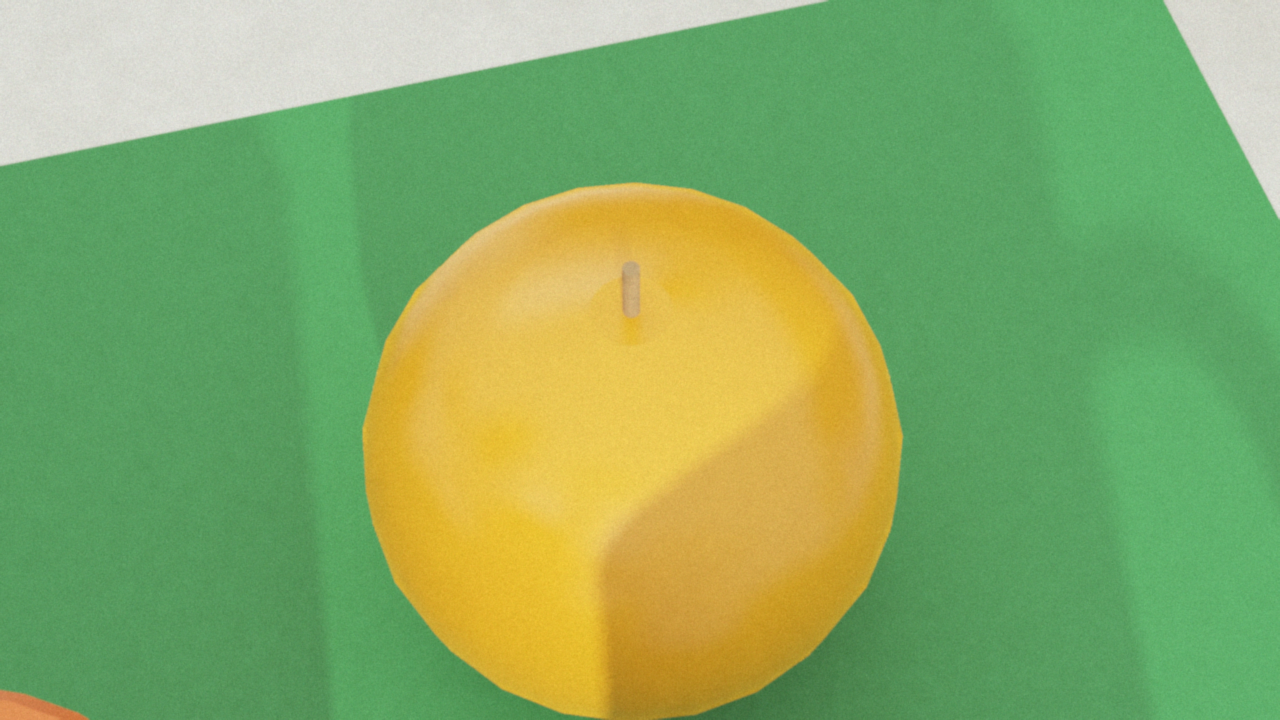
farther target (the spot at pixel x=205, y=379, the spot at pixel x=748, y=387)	spot at pixel x=205, y=379
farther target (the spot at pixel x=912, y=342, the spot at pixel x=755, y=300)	spot at pixel x=912, y=342
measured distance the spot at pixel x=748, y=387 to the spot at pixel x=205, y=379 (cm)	12.8
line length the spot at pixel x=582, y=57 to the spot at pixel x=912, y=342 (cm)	9.2
